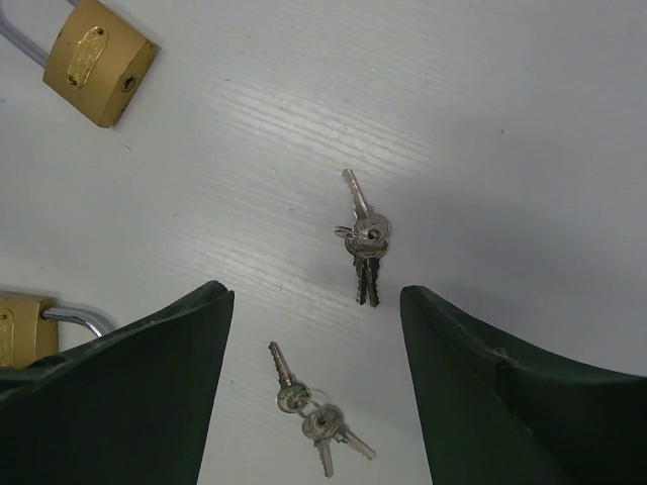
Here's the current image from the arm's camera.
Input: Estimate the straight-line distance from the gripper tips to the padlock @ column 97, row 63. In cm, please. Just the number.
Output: 17.8
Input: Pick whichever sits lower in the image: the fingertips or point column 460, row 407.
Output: point column 460, row 407
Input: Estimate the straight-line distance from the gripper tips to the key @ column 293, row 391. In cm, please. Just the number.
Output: 11.2
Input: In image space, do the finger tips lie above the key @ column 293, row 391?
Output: yes
